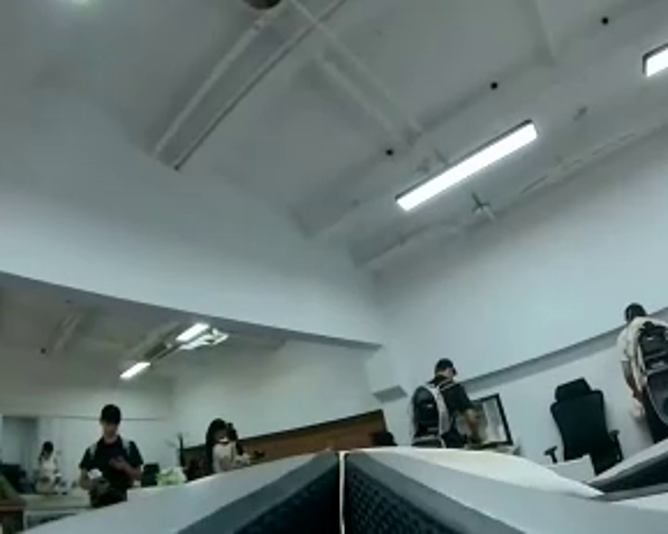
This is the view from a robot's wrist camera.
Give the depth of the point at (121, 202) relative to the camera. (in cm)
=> 213.2 centimetres
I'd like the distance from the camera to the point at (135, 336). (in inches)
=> 196.7 inches
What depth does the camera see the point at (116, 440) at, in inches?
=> 92.3 inches
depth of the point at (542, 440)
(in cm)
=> 290.9 centimetres
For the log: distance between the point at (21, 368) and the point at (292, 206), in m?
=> 4.738 metres
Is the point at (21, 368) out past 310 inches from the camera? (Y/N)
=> N
